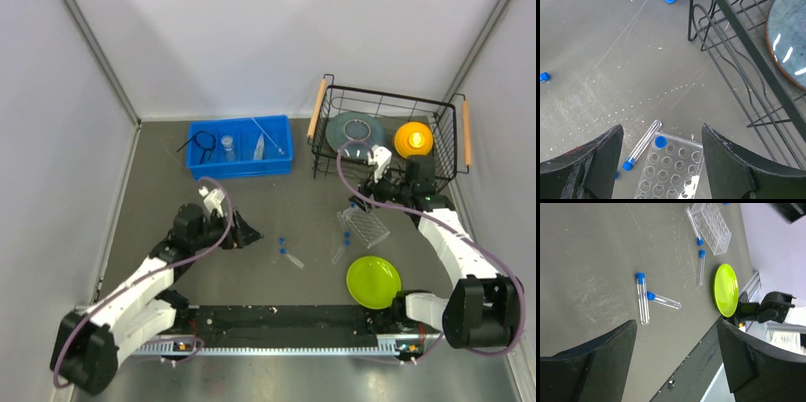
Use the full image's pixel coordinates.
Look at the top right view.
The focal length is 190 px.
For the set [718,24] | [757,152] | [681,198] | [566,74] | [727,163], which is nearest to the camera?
[727,163]

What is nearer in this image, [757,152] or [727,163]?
[727,163]

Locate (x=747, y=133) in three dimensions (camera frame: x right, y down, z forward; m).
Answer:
(0.117, 0.054, 0.296)

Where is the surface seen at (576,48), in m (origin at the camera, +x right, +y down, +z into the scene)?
(-0.170, -0.090, 0.327)

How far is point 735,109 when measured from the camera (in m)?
0.306

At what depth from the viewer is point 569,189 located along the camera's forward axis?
6.3 centimetres

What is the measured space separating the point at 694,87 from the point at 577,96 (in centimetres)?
19.4

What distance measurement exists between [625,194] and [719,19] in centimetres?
33.2

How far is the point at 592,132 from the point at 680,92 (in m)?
0.154

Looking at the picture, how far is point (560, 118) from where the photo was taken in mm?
296

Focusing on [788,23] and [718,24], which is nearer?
[788,23]

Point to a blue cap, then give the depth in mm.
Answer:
(660,141), 204 mm

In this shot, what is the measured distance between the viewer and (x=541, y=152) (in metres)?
0.283

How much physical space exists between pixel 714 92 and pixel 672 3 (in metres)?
0.184

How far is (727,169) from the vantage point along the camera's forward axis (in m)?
0.091

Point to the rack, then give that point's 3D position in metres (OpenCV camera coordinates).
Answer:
(671,182), at (-0.001, 0.121, 0.270)

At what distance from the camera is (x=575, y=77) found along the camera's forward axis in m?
0.314

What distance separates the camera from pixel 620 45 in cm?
33.0

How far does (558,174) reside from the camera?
0.059 m
